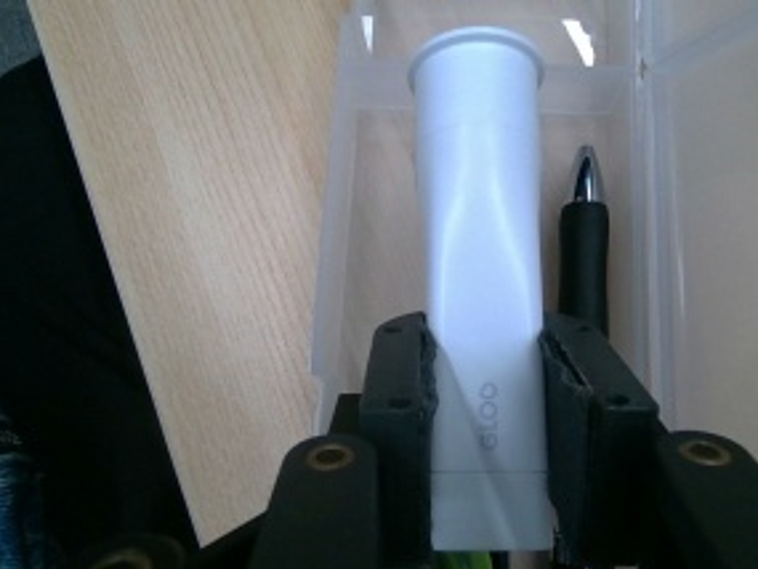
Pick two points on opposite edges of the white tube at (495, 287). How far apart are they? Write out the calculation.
Real span ≈ 1.9 cm
Edge pixels: (430, 289), (542, 287)
Apparent span = sqrt((542 - 430)^2 + (289 - 287)^2) = 112 px
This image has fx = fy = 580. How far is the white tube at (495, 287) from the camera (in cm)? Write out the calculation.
Depth = focal length * real span / apparent span = 580 * 1.9 / 112 = 9.8 cm
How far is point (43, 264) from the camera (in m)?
0.22
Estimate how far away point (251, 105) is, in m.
0.16
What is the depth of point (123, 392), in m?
0.21
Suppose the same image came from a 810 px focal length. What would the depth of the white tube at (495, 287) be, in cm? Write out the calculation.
Depth = focal length * real span / apparent span = 810 * 1.9 / 112 = 13.7 cm
